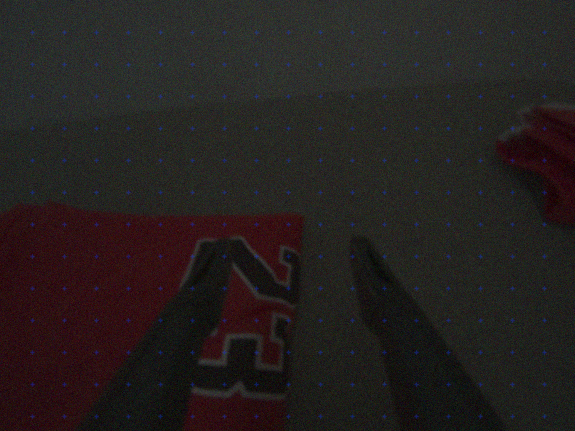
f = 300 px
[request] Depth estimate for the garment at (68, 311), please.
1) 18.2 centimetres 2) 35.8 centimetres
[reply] 1)
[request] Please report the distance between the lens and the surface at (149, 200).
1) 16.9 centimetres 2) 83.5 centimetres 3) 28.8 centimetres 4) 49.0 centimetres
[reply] 3)
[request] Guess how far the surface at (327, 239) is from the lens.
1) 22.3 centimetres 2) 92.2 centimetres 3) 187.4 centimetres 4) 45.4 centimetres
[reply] 1)
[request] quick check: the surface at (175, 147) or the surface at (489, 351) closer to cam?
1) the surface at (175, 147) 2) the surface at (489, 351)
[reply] 2)
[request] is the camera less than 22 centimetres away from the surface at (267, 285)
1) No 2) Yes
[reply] 2)
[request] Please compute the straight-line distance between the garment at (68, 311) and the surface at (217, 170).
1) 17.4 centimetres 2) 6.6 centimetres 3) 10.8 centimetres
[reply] 1)
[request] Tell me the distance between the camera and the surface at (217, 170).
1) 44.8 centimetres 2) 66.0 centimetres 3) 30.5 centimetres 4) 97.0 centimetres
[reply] 3)
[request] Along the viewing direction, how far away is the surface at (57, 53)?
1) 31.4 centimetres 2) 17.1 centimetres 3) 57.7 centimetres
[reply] 3)
